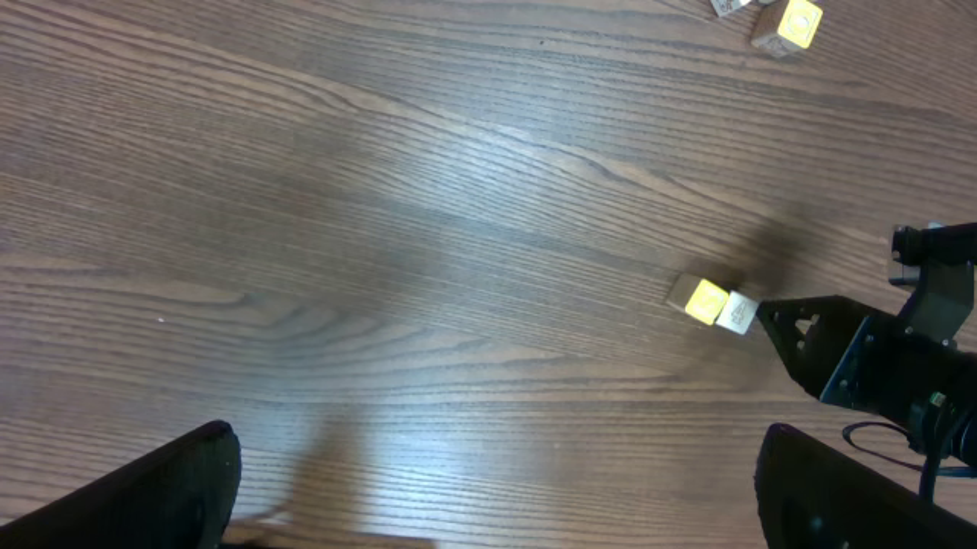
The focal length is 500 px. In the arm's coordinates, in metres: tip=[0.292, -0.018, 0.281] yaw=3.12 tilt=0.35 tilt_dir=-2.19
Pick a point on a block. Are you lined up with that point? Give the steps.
Block: at (788, 22)
Going straight down, the gripper lands at: (413, 254)
Offset right in the image ≈ 0.276 m
Offset up in the image ≈ 0.175 m
Image right, in the arm's axes = (cos(yaw), sin(yaw)) = (cos(3.12), sin(3.12)) = (-1.000, 0.022)
Image up, in the arm's axes = (-sin(yaw), cos(yaw)) = (-0.022, -1.000)
Move = offset right × image right + offset up × image up = 0.276 × (-1.000, 0.022) + 0.175 × (-0.022, -1.000) = (-0.280, -0.169) m
Target = tip + move = (0.292, -0.018) + (-0.280, -0.169) = (0.012, -0.187) m
Distance to move = √((-0.280)² + (-0.169)²) = 0.327 m
Lined up (within 0.02 m)? 0.327 ≥ 0.02, so no
